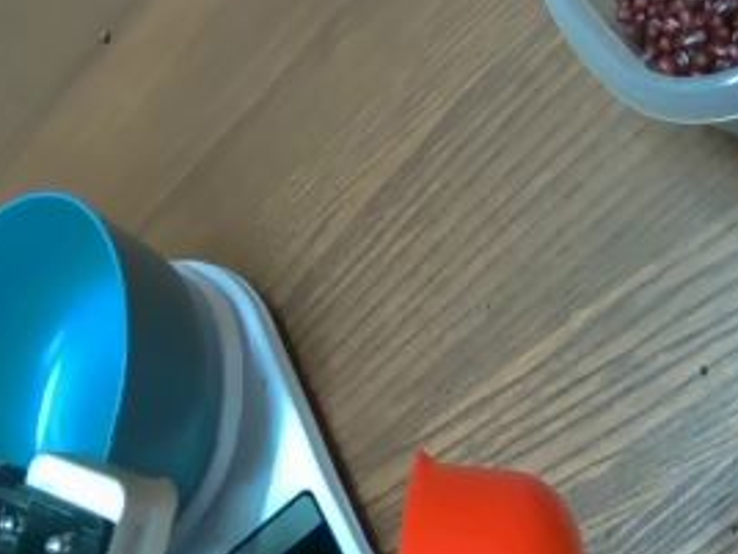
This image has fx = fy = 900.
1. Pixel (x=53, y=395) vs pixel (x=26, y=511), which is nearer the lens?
pixel (x=26, y=511)
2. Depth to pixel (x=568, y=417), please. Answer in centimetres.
approximately 31.6 cm
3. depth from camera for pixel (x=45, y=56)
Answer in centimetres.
approximately 59.1 cm
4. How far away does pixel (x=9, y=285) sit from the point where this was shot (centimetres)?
approximately 42.1 cm
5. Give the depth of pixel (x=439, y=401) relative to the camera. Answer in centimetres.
approximately 35.3 cm
